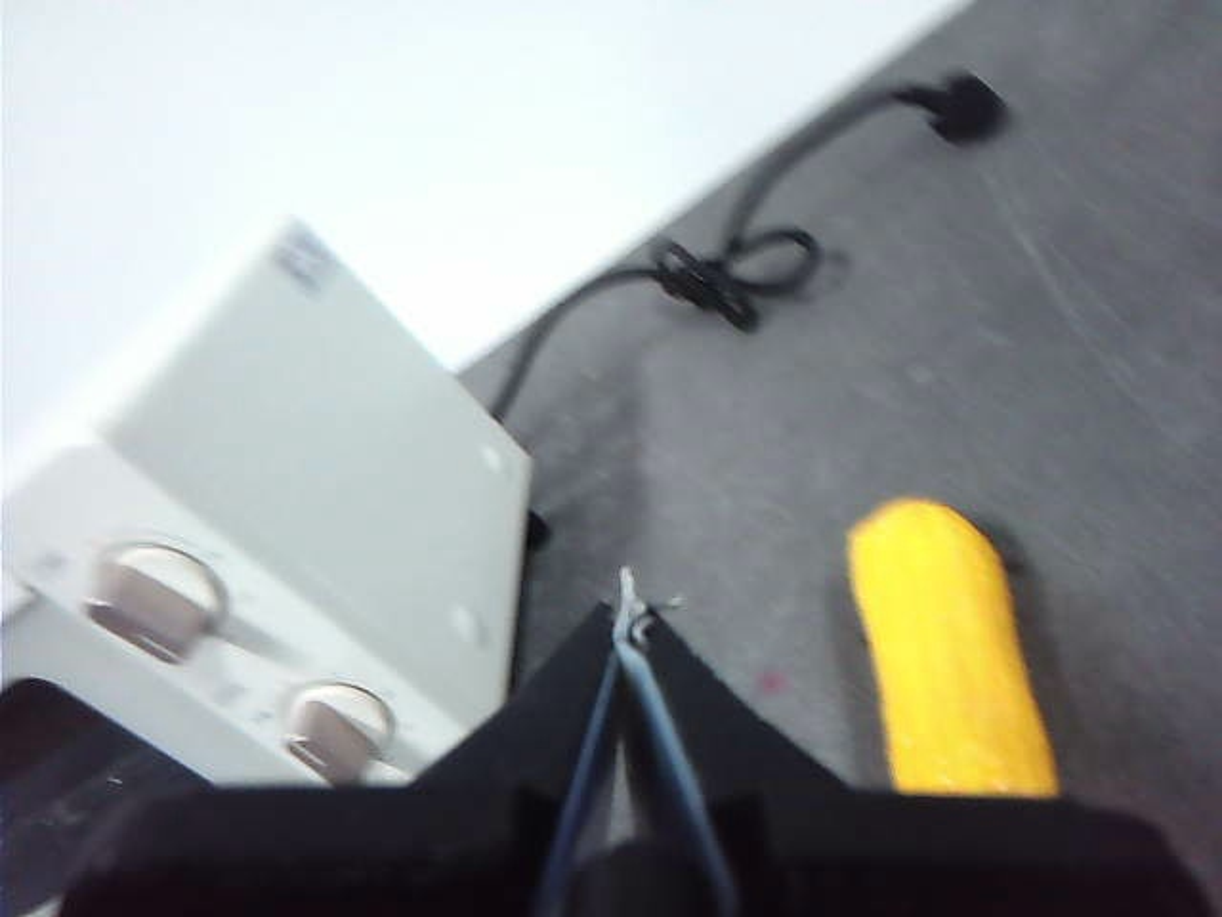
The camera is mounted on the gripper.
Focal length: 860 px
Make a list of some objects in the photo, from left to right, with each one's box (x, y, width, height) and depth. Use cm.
- black power cord: [491, 73, 515, 349]; 49.0 cm
- yellow cylindrical object: [848, 499, 210, 298]; 21.6 cm

